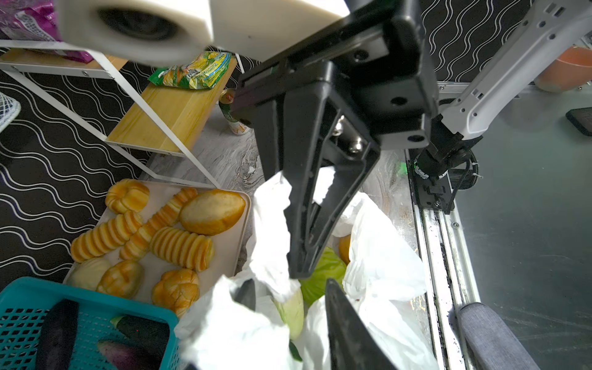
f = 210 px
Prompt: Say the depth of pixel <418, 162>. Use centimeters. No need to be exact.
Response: 48

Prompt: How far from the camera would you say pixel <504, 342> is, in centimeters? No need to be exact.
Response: 31

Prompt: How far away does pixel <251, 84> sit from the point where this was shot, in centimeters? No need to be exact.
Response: 12

